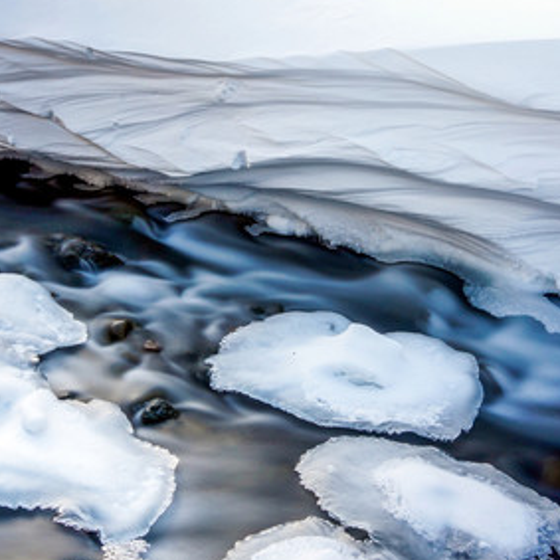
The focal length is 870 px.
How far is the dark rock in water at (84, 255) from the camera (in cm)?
313.9
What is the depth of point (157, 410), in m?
2.412
